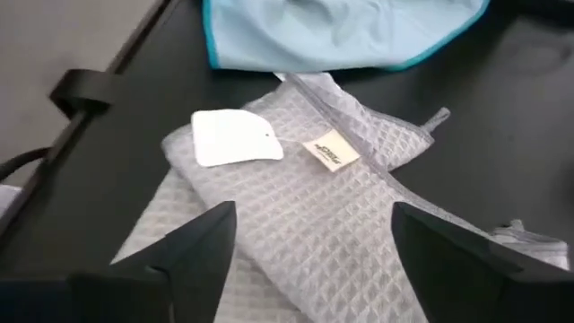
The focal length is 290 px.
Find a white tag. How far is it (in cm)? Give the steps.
Pixel: (235, 139)
Endpoints: (193, 140), (273, 131)
Size in the image = √((273 − 193)² + (140 − 131)²) = 81 px
Real size ≈ 4.7 cm
Distance from the camera = focal length × real size / size in the image = 290 × 4.7 / 81 = 16.8 cm
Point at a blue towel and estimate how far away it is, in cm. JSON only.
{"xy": [345, 32], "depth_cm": 25.3}
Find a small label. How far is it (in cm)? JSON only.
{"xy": [326, 150], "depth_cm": 17.5}
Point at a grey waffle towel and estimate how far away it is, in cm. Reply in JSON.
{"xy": [305, 223], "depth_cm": 15.0}
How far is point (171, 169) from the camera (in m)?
0.167
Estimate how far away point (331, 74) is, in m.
0.244
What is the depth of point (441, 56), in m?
0.283
